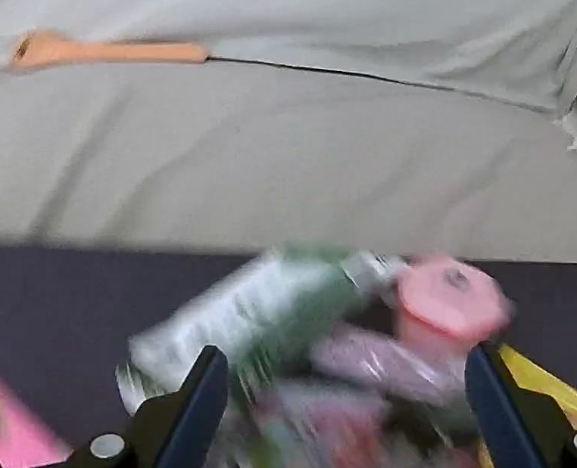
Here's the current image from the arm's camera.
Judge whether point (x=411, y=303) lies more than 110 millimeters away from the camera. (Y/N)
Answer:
Y
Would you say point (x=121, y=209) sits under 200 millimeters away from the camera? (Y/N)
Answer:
N
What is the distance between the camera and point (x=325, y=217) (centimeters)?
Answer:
Point (x=325, y=217) sits 42.4 centimeters from the camera.
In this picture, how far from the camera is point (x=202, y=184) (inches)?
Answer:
From the lens, point (x=202, y=184) is about 17.7 inches away.
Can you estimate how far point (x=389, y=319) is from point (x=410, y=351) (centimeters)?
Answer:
The actual distance between point (x=410, y=351) and point (x=389, y=319) is close to 3.0 centimeters.
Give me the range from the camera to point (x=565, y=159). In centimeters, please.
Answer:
Relative to the camera, point (x=565, y=159) sits at a depth of 57.9 centimeters.
